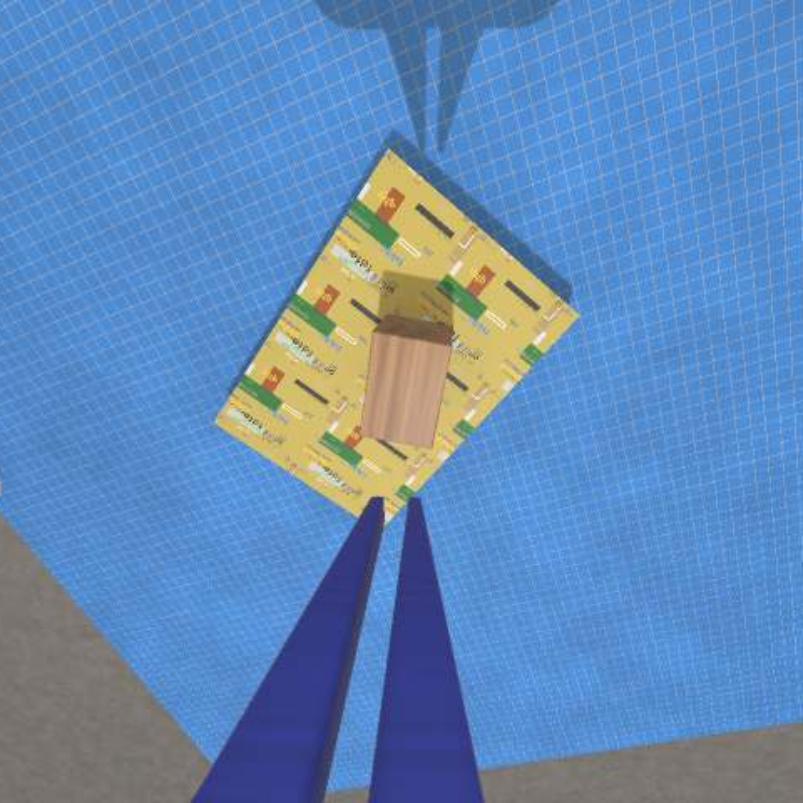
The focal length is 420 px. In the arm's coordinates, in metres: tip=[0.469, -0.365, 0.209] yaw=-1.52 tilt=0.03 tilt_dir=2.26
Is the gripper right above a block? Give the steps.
Block: pixel (405, 380)
Where the gripper would land: (428, 362)
Gap right in the image: about -0.012 m
Gap up in the image: about -0.010 m
Image right, in the arm's axes = (cos(yaw), sin(yaw)) = (cos(-1.52), sin(-1.52)) = (0.051, -0.999)
Image up, in the arm's axes = (-sin(yaw), cos(yaw)) = (0.999, 0.051)
Move = gap right * image right + gap up * image up = -0.012 * (0.051, -0.999) + (-0.010) * (0.999, 0.051) = (-0.011, 0.011) m
Goal = tip + move = (0.469, -0.365) + (-0.011, 0.011) = (0.458, -0.354) m
Distance to move = sqrt((-0.011)^2 + 0.011^2) = 0.016 m
Lined up (within 0.02 m)? 0.016 < 0.02, so yes
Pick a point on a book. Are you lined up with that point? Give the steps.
Book: pixel (335, 320)
Where the gripper would land: (428, 362)
Gap right in the image: about -0.060 m
Gap up in the image: about 0.010 m
Image right, in the arm's axes = (cos(yaw), sin(yaw)) = (cos(-1.52), sin(-1.52)) = (0.051, -0.999)
Image up, in the arm's axes = (-sin(yaw), cos(yaw)) = (0.999, 0.051)
Move = gap right * image right + gap up * image up = -0.060 * (0.051, -0.999) + 0.010 * (0.999, 0.051) = (0.007, 0.060) m
Goal = tip + move = (0.469, -0.365) + (0.007, 0.060) = (0.476, -0.305) m
Distance to move = sqrt(0.007^2 + 0.060^2) = 0.060 m
Lined up (within 0.02 m)? 0.060 >= 0.02, so no
